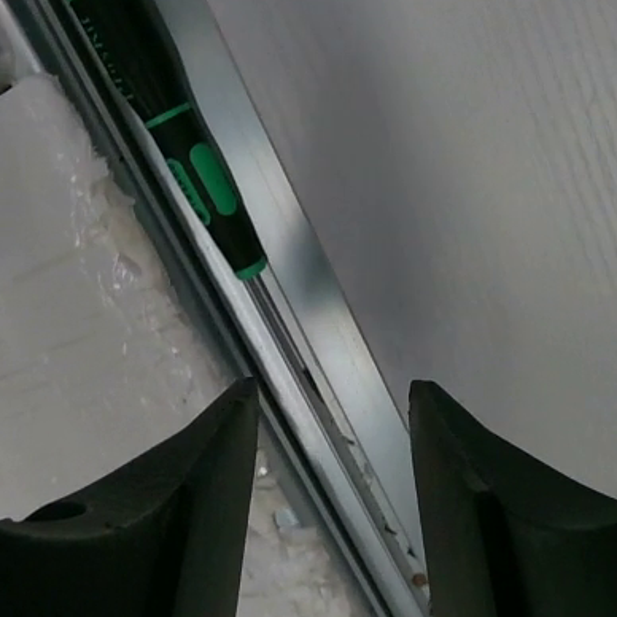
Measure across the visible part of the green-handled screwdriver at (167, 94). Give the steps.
Physical size: about 1.5 cm
Edge pixels: (136, 112), (186, 84)
Apparent size = sqrt((186 - 136)^2 + (112 - 84)^2) = 57 px
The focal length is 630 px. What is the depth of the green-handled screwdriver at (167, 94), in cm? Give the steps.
Depth = focal length * physical size / apparent size = 630 * 1.5 / 57 = 16.6 cm
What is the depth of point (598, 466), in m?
0.177
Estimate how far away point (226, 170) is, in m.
0.162
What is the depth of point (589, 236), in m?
0.153
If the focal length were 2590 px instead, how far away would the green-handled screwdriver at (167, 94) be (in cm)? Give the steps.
Depth = focal length * physical size / apparent size = 2590 * 1.5 / 57 = 68.2 cm
